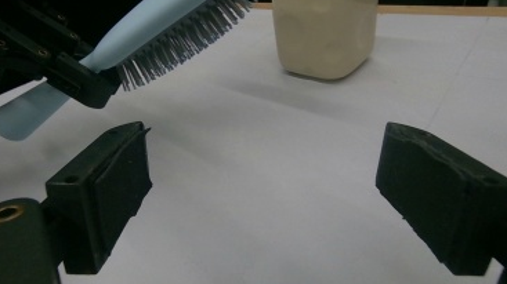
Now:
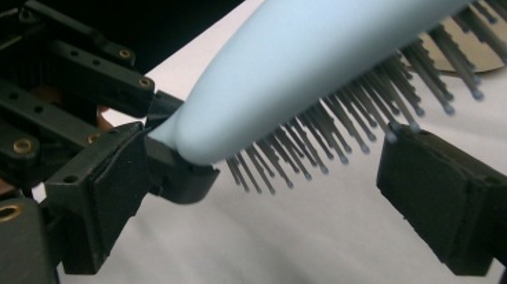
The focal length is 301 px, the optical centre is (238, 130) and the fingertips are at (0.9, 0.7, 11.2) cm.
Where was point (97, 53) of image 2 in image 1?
[43, 12]
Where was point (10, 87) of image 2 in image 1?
out of view
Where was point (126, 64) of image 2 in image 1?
[62, 23]
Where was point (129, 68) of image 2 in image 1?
[64, 26]
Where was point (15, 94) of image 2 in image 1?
out of view
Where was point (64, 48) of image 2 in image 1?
[21, 3]
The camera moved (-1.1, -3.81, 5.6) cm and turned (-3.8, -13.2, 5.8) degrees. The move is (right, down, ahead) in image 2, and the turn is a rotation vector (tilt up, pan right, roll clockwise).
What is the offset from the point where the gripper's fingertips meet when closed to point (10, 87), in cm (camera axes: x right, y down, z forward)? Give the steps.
In image 1: out of view, so can't triangulate
Depth ≈ 9.2 cm
Right of the camera = (x - centre x) · depth / focal length = (10 - 238) · 9.2 / 301 = -7.0 cm
Down from the camera = (y - centre y) · depth / focal length = (87 - 130) · 9.2 / 301 = -1.3 cm
Offset = (right, down, depth) - fingertips = (-7.0, -1.3, 9.2) - (0.9, 0.7, 11.2) = (-7.9, -2.0, -2.0) cm
Would the fingertips close on that exact spot? no
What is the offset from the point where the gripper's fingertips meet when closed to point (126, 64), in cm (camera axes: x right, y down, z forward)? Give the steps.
In image 1: (62, 23)
Lens distortion: small
Without the rotation = (62, 23) rotated by (3.8, 13.2, -5.8) degrees = (133, 26)
Disparity in y = 26 - 64 = -38 px
Pixels from centre = 26 - 130 = -104 px
Depth = (focal length · move down - pixels from centre · move ahead) / disparity = (301 · (-3.81) - (-104) · 5.6) / (-38) = (-1146.81 - (-582.4)) / (-38) = -564.41 / (-38) = 14.9 cm
Right of the camera = (x - centre x) · depth / focal length = (126 - 238) · 14.9 / 301 = -5.5 cm
Down from the camera = (y - centre y) · depth / focal length = (64 - 130) · 14.9 / 301 = -3.3 cm
Offset = (right, down, depth) - fingertips = (-5.5, -3.3, 14.9) - (0.9, 0.7, 11.2) = (-6.4, -4.0, 3.7) cm
Would the fingertips close on that exact spot? no
